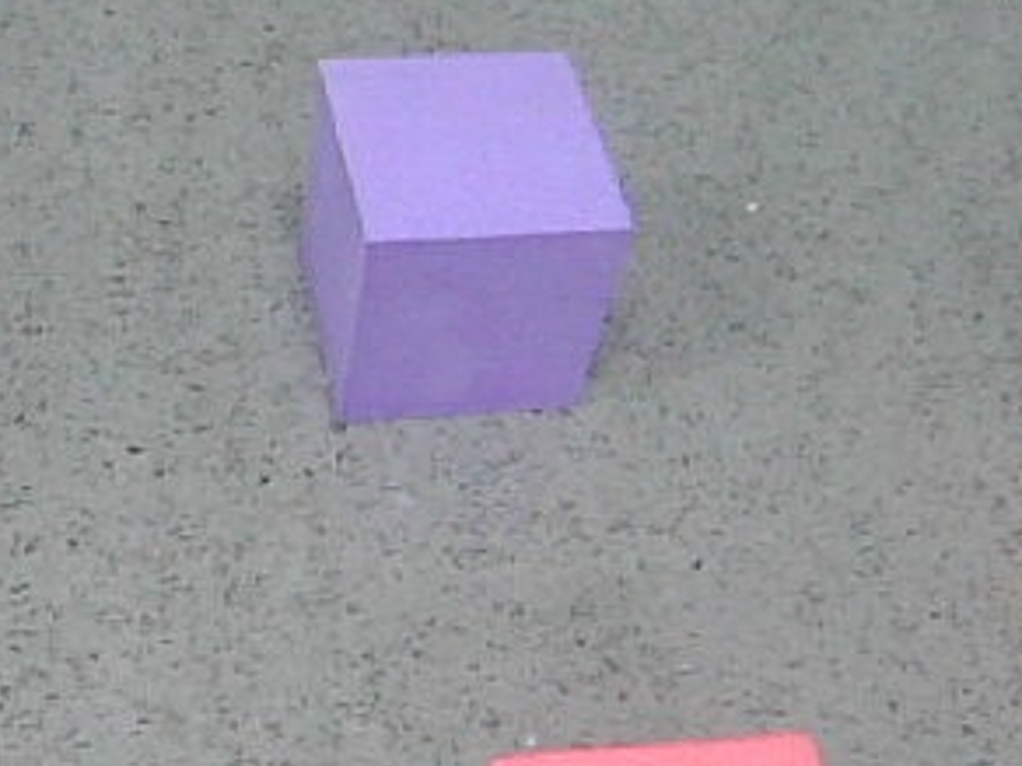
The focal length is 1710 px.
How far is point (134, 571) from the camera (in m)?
0.384
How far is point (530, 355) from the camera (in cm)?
40.7
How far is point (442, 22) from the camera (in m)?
0.512
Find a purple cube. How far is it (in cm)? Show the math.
Pixel: (467, 236)
Edges: (459, 58), (475, 411)
Size in the image = √((475 − 459)² + (411 − 58)²) = 353 px
Real size ≈ 8.3 cm
Depth = focal length × real size / size in the image = 1710 × 8.3 / 353 = 40.2 cm
